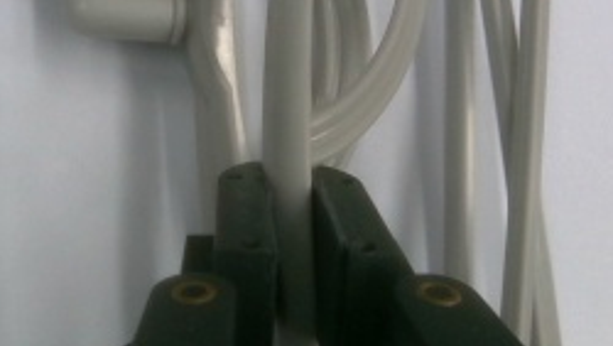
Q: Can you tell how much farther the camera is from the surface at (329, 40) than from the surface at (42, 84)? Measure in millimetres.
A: 35 mm.
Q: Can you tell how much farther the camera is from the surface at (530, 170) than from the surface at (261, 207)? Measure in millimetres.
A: 122 mm.
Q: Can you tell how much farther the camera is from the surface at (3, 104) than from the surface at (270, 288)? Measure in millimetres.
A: 46 mm.
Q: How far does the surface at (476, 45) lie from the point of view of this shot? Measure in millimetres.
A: 210 mm.
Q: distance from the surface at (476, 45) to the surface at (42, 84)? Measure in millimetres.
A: 156 mm.
